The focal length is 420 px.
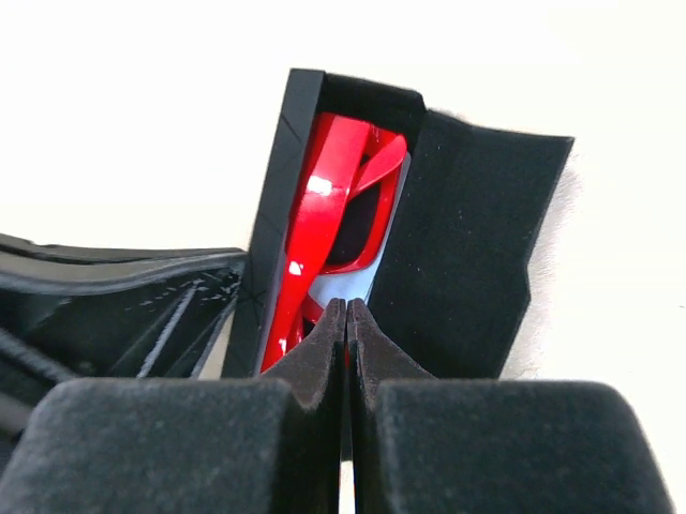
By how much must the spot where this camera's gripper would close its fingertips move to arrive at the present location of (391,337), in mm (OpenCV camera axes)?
(18, 15, 25)

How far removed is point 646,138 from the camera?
0.496 ft

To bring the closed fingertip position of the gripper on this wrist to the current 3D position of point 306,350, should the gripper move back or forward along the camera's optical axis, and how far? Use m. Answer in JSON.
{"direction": "back", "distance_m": 0.054}

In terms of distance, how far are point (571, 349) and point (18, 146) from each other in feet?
0.953

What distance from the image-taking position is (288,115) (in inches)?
6.07

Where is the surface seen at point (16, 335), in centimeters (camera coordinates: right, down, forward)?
(-9.0, 2.0, 11.2)

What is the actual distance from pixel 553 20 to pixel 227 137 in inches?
5.55

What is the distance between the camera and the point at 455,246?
0.536 ft

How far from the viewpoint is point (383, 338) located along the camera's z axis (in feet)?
0.342

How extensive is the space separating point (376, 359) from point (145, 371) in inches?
3.95

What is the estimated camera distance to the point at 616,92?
15.2cm

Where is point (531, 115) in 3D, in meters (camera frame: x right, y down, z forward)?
(0.069, -0.056, 0.160)

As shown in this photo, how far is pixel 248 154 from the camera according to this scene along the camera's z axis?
0.191 metres

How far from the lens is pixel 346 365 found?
0.089m

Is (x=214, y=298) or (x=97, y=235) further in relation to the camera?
(x=97, y=235)

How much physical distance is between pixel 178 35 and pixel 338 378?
0.609ft

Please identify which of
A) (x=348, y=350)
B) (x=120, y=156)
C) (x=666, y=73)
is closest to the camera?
(x=348, y=350)

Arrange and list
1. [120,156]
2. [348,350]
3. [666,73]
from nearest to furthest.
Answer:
[348,350]
[666,73]
[120,156]

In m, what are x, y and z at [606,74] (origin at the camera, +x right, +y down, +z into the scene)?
(0.093, -0.069, 0.152)

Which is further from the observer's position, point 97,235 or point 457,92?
point 97,235

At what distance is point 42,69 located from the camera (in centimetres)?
21.4

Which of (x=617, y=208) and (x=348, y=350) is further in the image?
(x=617, y=208)

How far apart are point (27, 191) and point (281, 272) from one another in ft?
0.558

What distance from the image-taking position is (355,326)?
0.114 m

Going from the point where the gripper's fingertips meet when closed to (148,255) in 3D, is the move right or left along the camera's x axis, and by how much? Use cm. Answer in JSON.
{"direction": "left", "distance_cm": 7.4}

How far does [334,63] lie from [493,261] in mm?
105

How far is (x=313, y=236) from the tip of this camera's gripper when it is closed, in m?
0.029
